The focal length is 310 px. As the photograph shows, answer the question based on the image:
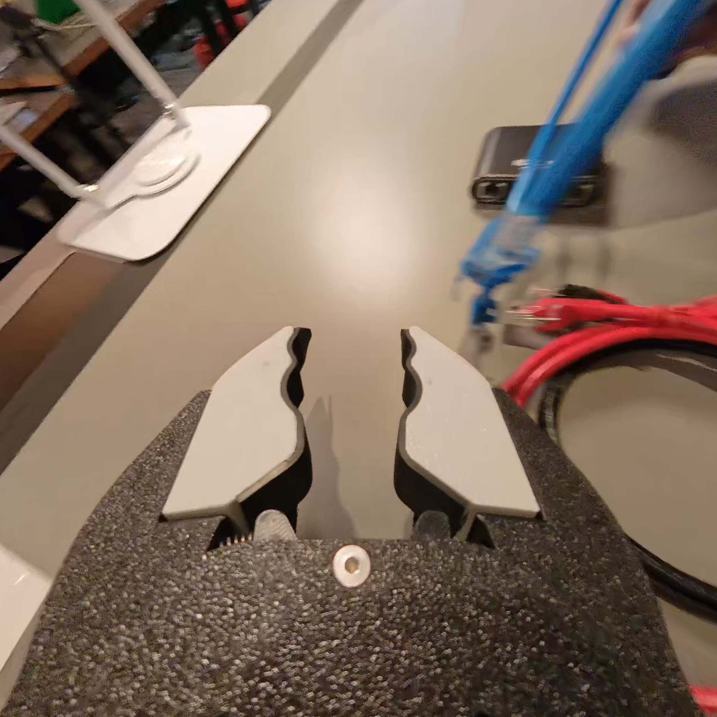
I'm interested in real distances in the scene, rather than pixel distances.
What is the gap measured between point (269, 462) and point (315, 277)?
0.576 feet

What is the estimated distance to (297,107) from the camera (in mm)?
333

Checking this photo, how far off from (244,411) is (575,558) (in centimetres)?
7.7

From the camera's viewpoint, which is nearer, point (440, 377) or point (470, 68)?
point (440, 377)

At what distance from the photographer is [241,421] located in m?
0.081

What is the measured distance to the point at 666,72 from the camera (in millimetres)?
206

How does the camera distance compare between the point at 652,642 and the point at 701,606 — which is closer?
the point at 652,642

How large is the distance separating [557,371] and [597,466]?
4.5 centimetres

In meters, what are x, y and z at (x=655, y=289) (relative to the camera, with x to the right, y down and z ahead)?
(0.158, -0.037, 0.168)

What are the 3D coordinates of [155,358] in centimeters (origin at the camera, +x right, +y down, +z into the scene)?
(-14.9, 0.0, 22.5)

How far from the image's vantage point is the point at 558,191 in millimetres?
110

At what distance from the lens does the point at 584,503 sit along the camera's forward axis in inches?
2.50

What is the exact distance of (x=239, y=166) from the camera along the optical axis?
0.310 metres

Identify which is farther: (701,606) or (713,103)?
(713,103)

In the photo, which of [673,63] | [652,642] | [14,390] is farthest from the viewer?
[14,390]

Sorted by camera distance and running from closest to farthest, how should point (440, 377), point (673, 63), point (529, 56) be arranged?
point (440, 377)
point (673, 63)
point (529, 56)

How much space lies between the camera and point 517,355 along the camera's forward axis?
0.556 ft

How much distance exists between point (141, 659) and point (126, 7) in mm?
2038

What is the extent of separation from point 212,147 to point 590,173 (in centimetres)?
34.9

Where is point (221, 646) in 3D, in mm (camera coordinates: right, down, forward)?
(-18, 38, 42)

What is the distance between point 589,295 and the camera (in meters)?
0.161

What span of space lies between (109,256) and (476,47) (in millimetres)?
411

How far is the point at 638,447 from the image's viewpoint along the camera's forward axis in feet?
0.461
